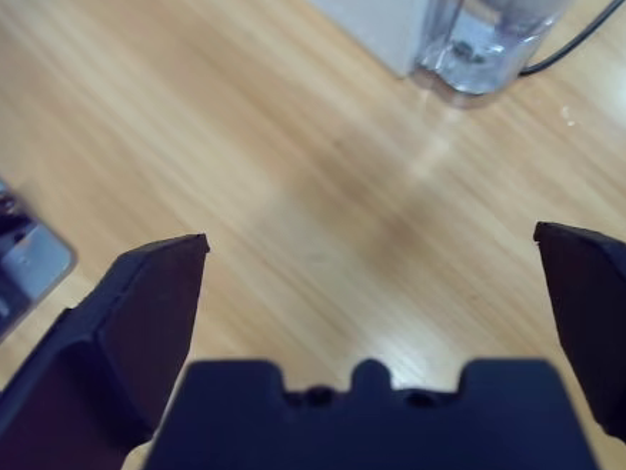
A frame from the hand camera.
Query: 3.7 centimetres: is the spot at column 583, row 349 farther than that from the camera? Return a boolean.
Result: true
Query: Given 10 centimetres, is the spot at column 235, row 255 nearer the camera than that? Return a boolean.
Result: false
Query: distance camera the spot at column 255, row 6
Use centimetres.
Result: 36.7
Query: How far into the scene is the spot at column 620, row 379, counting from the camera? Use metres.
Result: 0.073
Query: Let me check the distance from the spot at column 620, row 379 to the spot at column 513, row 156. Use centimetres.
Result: 28.8
